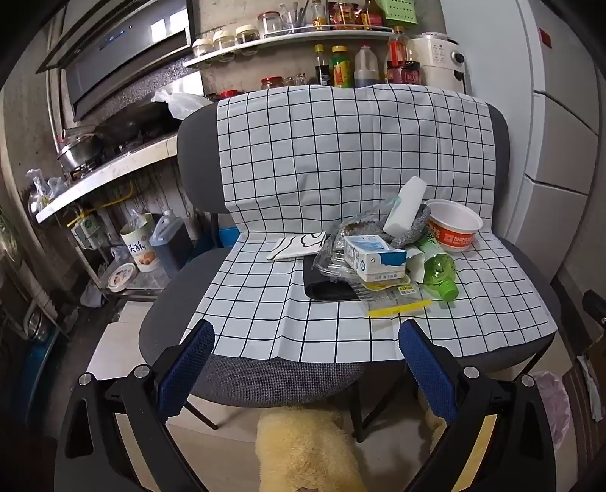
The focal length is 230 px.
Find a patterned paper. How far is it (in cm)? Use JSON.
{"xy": [295, 244], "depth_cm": 49.4}
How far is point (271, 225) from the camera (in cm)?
56.7
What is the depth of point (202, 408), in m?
0.64
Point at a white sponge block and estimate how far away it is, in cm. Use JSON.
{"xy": [404, 206], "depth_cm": 35.9}
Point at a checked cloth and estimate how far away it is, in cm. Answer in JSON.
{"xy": [341, 159], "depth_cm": 44.9}
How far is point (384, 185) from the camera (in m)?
0.49
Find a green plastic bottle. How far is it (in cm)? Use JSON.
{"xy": [439, 271], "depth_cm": 33.6}
